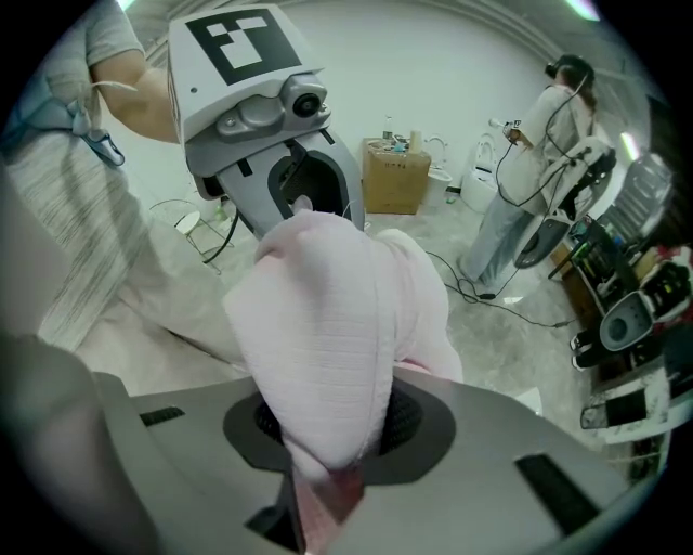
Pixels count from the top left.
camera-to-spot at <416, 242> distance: 1.44 metres
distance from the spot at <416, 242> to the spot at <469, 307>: 0.74 metres
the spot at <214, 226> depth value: 1.85 metres
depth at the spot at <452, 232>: 1.53 metres
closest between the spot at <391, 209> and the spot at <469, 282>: the spot at <469, 282>
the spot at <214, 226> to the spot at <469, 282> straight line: 2.95 metres
